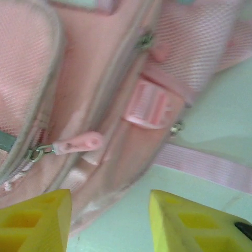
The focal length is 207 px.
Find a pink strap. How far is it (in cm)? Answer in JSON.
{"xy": [214, 170], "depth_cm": 20.7}
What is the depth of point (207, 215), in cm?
7.0
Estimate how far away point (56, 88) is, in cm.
13.6
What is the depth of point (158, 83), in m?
0.16
